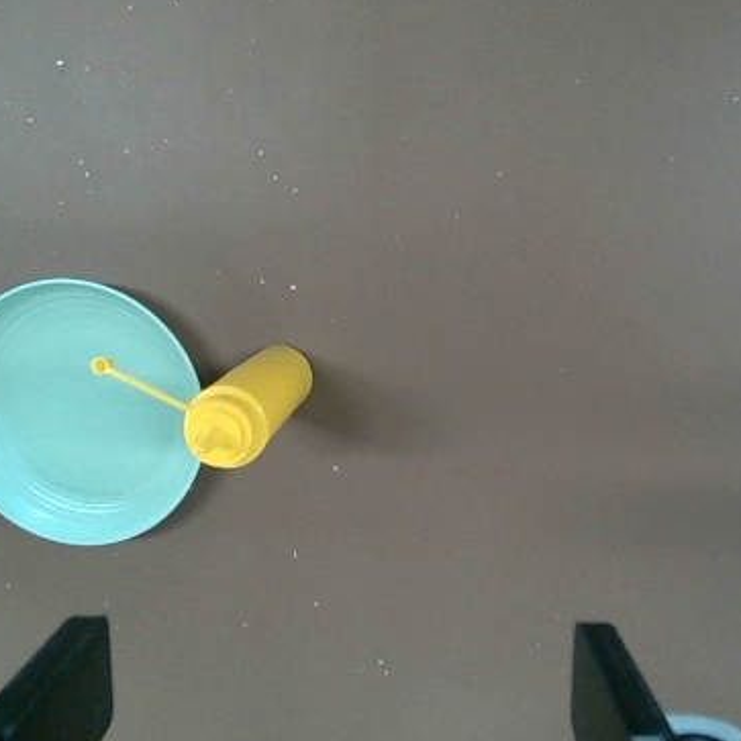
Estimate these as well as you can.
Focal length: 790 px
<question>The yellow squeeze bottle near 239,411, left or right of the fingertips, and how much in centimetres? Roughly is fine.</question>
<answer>7 cm to the left</answer>
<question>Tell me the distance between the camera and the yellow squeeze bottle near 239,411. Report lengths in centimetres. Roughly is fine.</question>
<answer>43 cm</answer>
